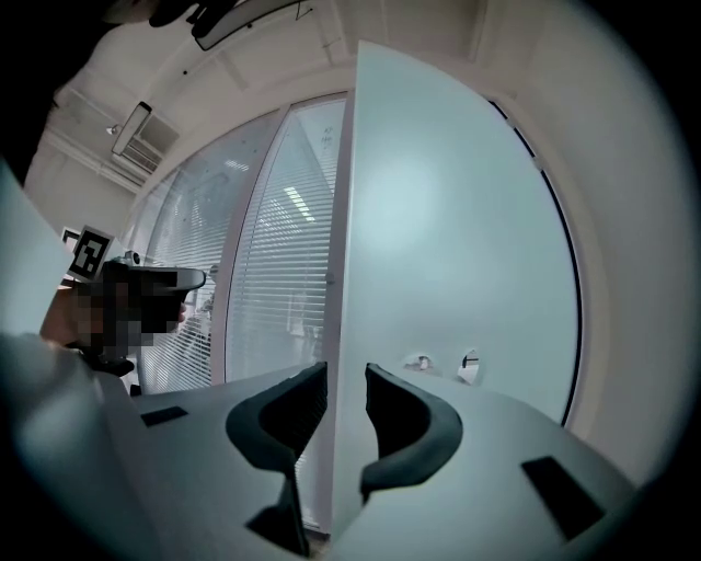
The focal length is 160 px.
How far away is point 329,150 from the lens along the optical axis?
595mm

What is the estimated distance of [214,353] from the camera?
1.642 feet

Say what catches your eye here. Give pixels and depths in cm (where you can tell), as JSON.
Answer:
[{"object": "glass door", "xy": [461, 242]}, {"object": "blinds", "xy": [284, 296], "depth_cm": 50.6}]

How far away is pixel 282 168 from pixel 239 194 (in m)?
0.23

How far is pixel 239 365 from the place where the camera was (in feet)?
1.61

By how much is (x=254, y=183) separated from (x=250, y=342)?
0.67 m

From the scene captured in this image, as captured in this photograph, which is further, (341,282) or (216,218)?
(216,218)

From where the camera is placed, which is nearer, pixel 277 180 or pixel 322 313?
pixel 322 313

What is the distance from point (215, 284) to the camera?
56.6 centimetres

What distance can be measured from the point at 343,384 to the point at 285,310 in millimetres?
280

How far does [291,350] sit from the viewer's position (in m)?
0.47

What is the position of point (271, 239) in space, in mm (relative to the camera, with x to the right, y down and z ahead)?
(-280, -147, 557)

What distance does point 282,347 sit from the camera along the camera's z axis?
1.563ft

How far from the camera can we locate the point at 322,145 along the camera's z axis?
0.61 meters

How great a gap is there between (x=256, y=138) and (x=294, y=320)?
1.08 meters

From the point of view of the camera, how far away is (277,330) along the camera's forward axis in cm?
48.9

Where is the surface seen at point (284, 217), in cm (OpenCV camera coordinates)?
(-23.6, -23.1, 56.5)
